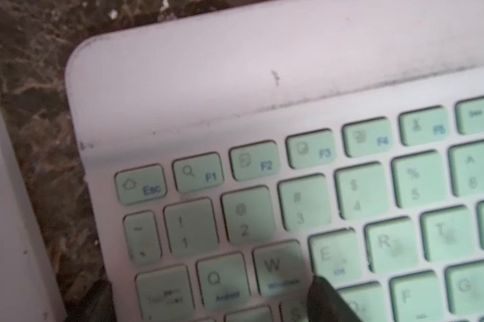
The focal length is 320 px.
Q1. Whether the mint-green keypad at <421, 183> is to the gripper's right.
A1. yes

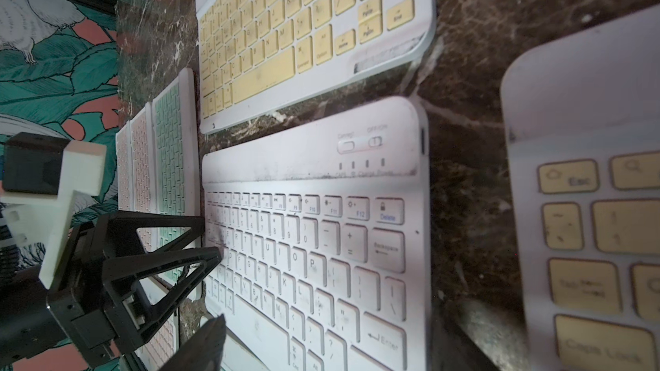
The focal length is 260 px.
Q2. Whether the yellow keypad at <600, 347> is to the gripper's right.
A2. yes

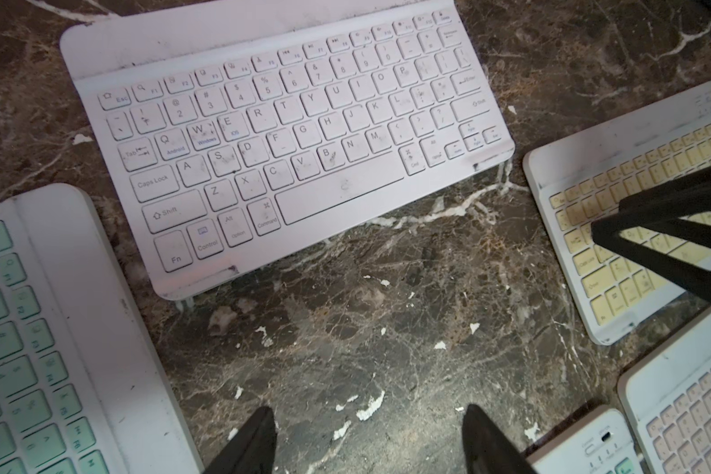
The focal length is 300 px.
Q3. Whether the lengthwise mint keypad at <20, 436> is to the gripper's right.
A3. no

